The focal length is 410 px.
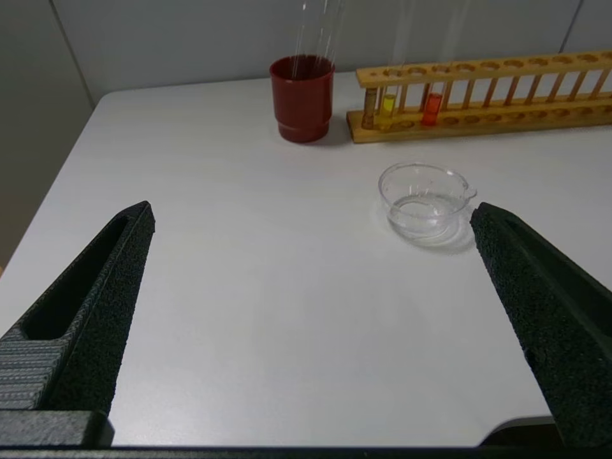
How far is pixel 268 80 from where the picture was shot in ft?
2.209

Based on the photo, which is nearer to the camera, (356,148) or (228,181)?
(228,181)

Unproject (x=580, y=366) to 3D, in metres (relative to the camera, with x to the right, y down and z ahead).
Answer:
(0.051, 0.026, 0.080)

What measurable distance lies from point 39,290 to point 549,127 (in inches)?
24.67

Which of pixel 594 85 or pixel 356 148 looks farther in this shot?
pixel 594 85

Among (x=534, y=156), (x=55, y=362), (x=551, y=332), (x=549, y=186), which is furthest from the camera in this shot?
(x=534, y=156)

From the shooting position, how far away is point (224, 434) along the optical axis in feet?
0.942

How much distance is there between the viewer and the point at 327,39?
0.670 m

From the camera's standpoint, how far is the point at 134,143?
55.6 centimetres

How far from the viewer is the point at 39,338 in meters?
0.074

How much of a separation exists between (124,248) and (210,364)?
25.4 cm

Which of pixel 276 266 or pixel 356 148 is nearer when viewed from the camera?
pixel 276 266

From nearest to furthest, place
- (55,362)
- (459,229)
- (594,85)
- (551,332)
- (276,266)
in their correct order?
(55,362) → (551,332) → (276,266) → (459,229) → (594,85)

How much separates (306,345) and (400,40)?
555 mm

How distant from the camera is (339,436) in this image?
0.937ft

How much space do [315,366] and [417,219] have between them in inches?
7.66

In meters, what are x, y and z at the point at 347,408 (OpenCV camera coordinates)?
(0.030, 0.129, 0.299)

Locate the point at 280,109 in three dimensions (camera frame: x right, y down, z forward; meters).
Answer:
(-0.033, -0.153, 0.523)

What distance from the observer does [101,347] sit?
0.271 ft

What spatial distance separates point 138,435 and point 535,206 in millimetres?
431

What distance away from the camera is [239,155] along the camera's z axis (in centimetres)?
52.5

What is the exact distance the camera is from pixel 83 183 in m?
0.498

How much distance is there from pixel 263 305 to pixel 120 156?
0.318 metres
